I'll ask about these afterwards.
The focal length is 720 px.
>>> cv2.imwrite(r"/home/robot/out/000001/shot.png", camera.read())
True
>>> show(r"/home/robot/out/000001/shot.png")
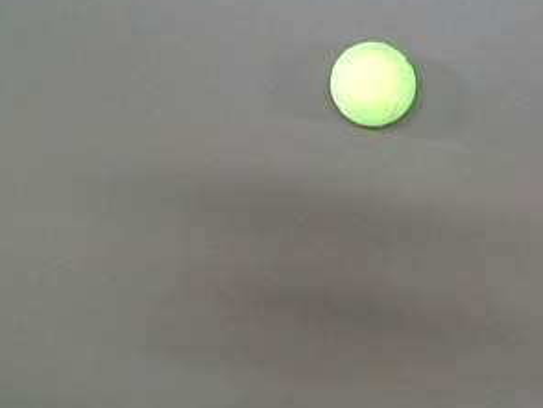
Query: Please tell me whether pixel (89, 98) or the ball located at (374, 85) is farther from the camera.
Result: That would be pixel (89, 98).
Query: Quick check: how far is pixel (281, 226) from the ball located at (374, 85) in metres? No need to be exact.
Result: It's about 0.15 m.
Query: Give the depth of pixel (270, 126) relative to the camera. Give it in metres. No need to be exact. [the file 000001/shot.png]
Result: The camera is 0.60 m from pixel (270, 126).
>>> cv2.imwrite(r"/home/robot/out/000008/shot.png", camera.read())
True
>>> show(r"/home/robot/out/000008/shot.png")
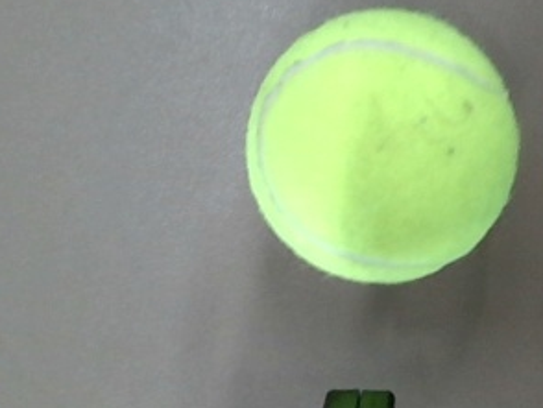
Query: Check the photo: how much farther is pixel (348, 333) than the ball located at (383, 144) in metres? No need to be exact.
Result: Just about 0.05 m.
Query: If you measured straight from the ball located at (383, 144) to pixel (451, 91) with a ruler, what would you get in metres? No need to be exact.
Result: Just about 0.02 m.
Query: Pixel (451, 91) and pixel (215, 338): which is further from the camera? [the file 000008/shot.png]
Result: That would be pixel (215, 338).
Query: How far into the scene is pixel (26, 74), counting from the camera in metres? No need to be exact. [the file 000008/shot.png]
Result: Looks like 0.21 m.
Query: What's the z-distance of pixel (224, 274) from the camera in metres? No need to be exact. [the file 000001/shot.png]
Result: The camera is 0.64 m from pixel (224, 274).
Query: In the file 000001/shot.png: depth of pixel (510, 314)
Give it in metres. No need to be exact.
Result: Close to 0.60 m.
